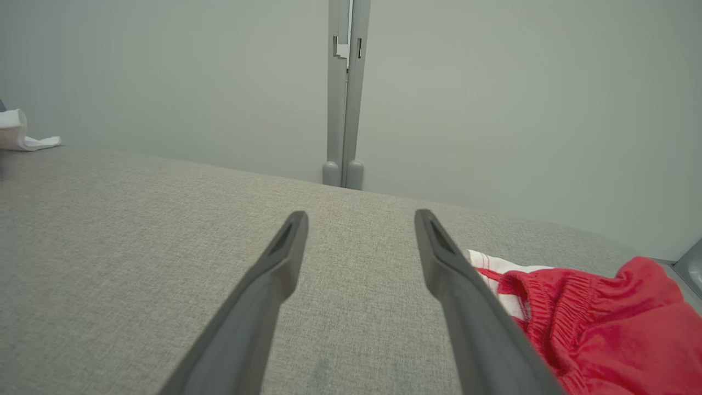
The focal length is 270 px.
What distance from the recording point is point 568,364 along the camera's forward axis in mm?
135

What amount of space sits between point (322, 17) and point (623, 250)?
0.56m

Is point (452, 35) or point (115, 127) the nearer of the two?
point (452, 35)

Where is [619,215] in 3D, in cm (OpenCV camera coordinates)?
(64.6, 4.3, 62.1)

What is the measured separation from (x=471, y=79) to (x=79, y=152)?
25.44 inches

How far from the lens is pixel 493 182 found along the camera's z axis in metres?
0.62

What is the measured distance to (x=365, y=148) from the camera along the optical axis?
61.6cm

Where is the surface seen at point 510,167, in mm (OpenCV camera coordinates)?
(355, -66, 592)

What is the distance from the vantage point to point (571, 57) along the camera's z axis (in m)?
0.46

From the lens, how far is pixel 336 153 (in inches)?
24.40

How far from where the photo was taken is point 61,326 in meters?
0.16

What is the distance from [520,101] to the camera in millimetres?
514

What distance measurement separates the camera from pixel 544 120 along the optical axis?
527mm

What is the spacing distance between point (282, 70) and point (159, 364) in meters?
0.52

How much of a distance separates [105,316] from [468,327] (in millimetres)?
220

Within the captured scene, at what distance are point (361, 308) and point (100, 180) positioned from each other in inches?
12.85

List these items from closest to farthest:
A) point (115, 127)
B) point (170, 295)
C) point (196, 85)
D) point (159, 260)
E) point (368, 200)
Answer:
point (170, 295)
point (159, 260)
point (368, 200)
point (196, 85)
point (115, 127)

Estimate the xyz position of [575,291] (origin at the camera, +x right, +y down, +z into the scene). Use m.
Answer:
(0.153, 0.064, 0.179)

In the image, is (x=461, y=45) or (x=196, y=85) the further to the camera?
(x=196, y=85)

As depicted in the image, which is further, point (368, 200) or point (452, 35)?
point (452, 35)

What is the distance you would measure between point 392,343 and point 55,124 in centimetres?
101.3

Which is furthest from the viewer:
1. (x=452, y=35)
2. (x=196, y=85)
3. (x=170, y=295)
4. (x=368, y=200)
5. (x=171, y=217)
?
(x=196, y=85)

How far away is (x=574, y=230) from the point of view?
1.067ft
